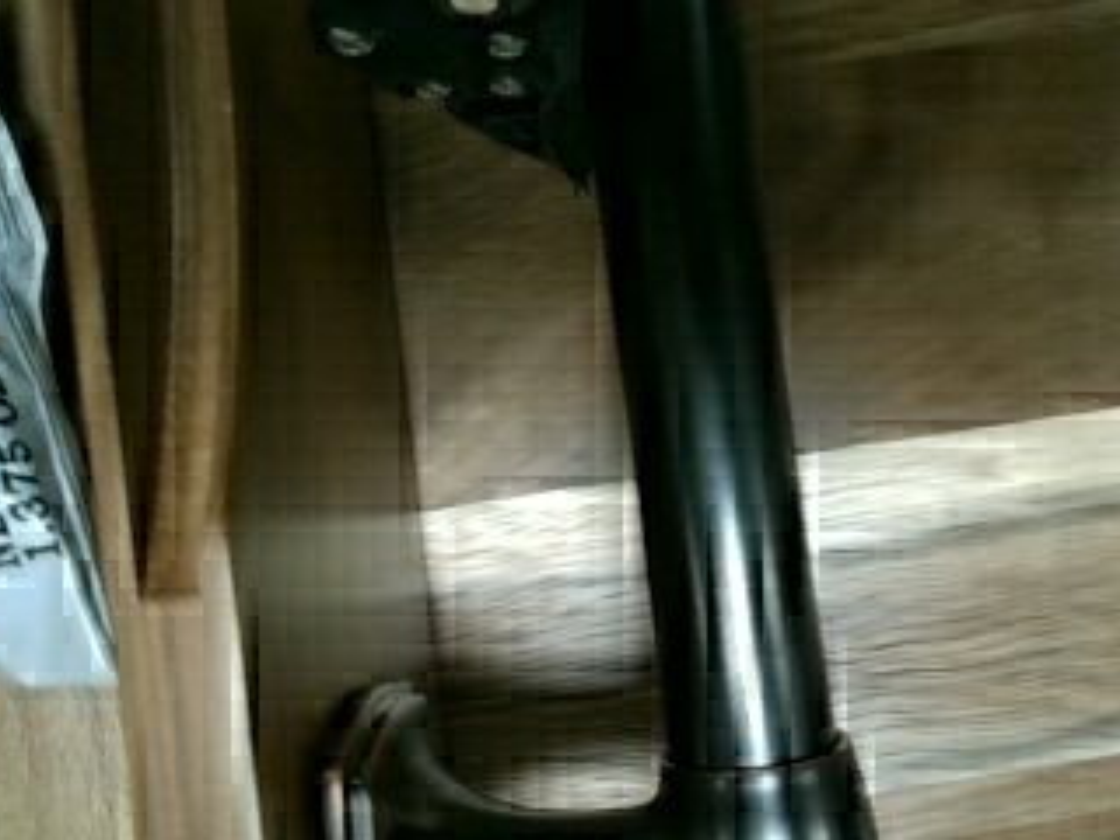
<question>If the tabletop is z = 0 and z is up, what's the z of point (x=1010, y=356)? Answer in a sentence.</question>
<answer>Its height is 0.0 cm.</answer>
